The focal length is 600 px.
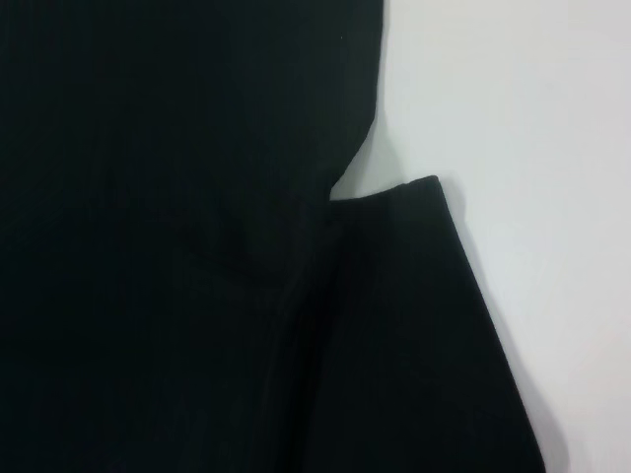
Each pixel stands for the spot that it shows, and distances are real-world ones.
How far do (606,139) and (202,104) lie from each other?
176mm

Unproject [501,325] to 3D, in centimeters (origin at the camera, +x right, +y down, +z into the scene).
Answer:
(6.3, 3.1, 21.1)

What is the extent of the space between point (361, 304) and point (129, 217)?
116 millimetres

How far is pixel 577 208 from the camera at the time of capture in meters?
0.22

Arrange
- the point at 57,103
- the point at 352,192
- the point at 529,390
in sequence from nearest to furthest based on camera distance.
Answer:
the point at 529,390 → the point at 352,192 → the point at 57,103

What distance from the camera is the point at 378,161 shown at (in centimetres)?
24.9

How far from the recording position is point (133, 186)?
277 millimetres

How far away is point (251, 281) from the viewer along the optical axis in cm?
24.2

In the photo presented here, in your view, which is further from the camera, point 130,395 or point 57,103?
point 57,103

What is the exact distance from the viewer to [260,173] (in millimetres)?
261

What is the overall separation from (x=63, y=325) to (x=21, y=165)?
93 millimetres

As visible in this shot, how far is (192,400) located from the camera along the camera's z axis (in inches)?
9.06

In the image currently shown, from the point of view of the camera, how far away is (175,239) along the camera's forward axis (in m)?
0.26

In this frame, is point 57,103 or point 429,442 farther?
point 57,103

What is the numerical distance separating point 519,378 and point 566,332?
0.02m

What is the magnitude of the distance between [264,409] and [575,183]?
142 millimetres

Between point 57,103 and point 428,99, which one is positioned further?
point 57,103

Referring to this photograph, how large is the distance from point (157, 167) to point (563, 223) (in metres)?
0.18

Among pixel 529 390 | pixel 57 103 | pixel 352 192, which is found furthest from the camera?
pixel 57 103

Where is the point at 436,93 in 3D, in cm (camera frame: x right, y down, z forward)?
(4.9, -6.1, 25.4)

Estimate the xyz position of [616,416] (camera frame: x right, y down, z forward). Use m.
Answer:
(0.094, 0.057, 0.191)

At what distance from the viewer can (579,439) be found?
0.19 metres

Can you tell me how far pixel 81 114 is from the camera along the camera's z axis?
0.993ft
